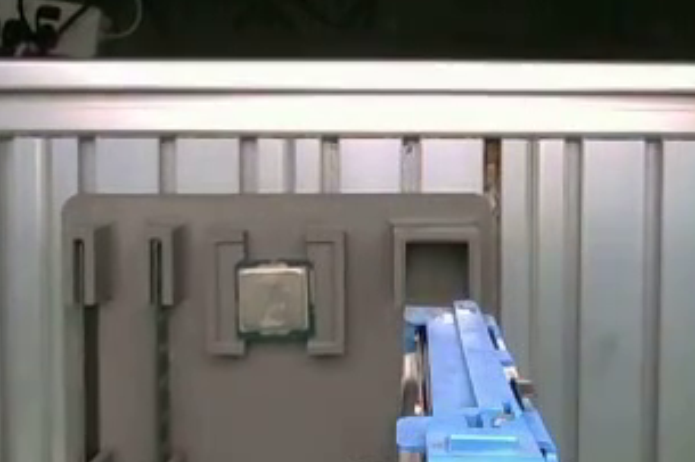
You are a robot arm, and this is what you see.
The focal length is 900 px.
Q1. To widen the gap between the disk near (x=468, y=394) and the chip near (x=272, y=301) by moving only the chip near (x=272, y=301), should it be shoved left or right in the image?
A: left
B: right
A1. A: left

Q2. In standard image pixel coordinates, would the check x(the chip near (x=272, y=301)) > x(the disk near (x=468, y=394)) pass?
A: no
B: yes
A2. A: no

